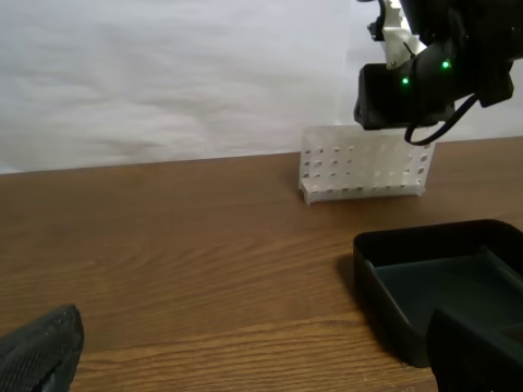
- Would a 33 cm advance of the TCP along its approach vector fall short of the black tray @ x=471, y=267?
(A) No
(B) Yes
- (A) No
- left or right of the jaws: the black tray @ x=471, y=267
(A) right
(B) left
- (A) right
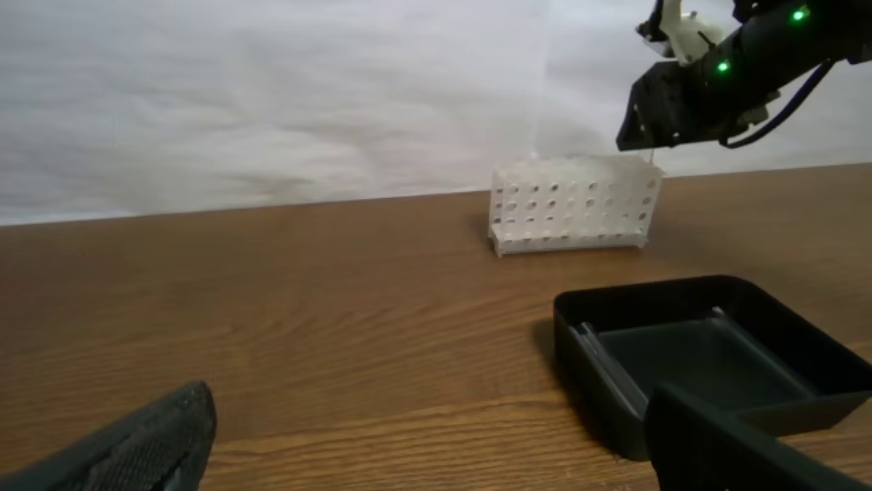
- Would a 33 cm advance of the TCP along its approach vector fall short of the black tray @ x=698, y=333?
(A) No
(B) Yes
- (A) No
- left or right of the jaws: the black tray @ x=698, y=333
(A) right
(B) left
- (A) right
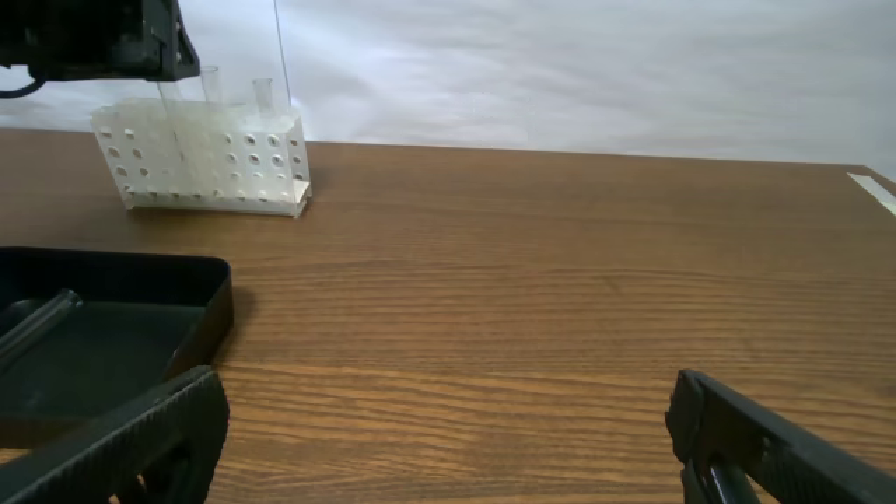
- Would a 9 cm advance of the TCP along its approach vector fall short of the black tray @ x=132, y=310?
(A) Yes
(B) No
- (A) Yes
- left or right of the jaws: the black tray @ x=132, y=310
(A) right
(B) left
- (B) left
